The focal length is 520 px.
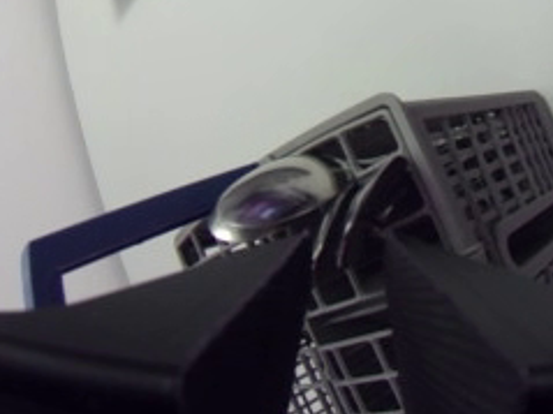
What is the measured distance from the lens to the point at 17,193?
0.591m

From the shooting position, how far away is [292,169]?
157 millimetres

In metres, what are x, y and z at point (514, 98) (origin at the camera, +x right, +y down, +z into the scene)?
(0.098, -0.043, 0.197)

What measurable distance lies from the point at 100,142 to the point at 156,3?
0.212 meters

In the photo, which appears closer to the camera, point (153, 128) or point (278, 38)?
point (278, 38)

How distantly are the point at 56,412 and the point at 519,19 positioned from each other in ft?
0.788

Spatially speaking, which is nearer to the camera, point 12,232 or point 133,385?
point 133,385

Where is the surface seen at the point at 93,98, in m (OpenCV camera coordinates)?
(-0.224, -0.123, 0.599)

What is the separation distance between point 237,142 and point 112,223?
0.819 ft

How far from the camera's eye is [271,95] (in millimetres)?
354

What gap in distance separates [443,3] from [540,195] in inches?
4.72

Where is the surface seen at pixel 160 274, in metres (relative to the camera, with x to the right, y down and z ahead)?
(-0.122, 0.072, 0.541)

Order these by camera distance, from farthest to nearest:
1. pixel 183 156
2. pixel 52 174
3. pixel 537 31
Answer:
pixel 52 174 > pixel 183 156 > pixel 537 31

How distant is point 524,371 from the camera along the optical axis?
0.040 m

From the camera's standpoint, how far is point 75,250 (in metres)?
0.143

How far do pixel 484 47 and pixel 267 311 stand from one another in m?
0.205

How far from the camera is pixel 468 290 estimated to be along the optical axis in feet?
0.229

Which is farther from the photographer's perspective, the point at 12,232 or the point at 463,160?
the point at 12,232

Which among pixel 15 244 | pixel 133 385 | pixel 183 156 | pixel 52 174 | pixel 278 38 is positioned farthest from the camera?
pixel 52 174

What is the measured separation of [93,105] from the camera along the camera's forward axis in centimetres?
60.2

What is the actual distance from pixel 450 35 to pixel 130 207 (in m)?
0.180

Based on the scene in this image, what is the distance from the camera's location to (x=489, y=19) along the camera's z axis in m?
0.225

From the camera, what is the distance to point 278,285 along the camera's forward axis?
8.5 centimetres
